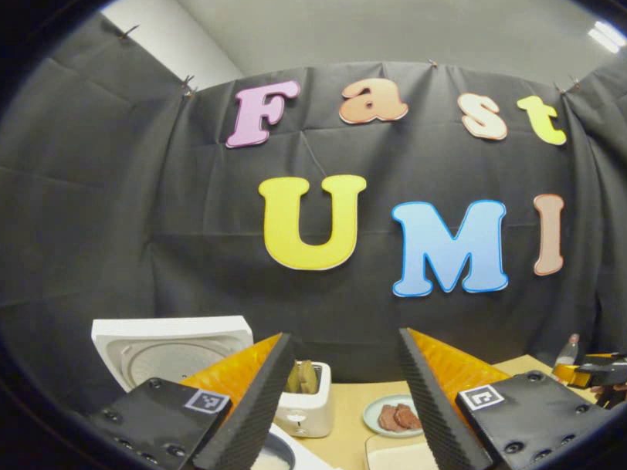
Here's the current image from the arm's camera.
> Quick one: depth of the toaster at pixel [306, 410]? Round it.
16 inches.
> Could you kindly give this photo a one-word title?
Gripper
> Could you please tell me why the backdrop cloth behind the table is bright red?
It's actually black, not red.
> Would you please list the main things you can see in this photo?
I can see large colourful letters on a dark cloth, a white toaster with bread, an open white lid, a plate of food, a table and two gripper fingers.
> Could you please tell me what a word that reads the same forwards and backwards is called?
A word that reads the same in both directions is called a palindrome.
> Camera distance of the point at [334, 296]? Round it.
29 inches.
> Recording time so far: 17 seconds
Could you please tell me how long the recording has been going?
The recording has been going for 17 seconds.
